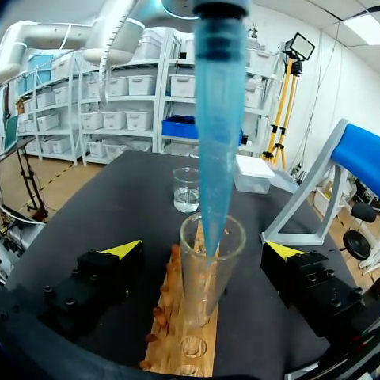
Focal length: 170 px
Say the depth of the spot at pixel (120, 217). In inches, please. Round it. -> 13
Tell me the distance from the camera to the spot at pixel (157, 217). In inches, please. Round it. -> 14
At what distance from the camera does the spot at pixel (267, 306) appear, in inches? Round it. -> 7
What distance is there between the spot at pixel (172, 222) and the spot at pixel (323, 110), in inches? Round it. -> 106
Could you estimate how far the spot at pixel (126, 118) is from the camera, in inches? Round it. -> 73
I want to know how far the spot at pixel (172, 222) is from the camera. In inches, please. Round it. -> 14
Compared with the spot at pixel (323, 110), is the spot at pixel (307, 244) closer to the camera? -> Yes.
